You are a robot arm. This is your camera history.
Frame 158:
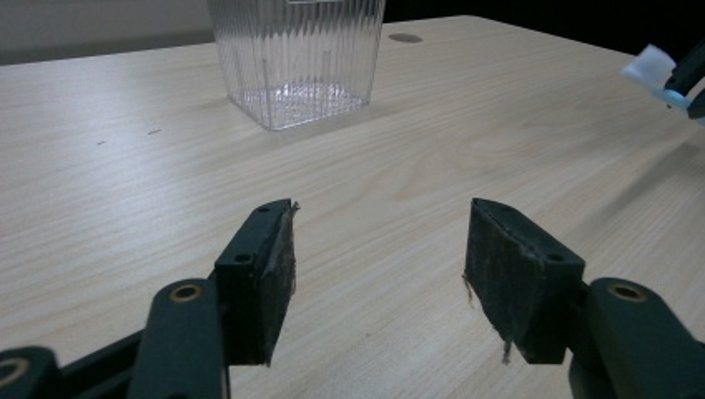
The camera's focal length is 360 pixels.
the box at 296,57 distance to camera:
24.4 cm
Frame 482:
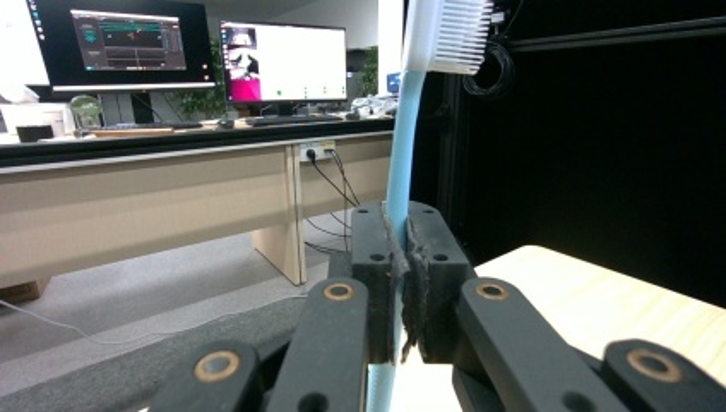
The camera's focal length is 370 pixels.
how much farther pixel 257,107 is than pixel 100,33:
36.9 cm
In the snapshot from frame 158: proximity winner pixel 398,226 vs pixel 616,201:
pixel 398,226
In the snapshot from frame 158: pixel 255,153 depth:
24.3 cm
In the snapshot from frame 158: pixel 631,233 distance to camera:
20.1 cm
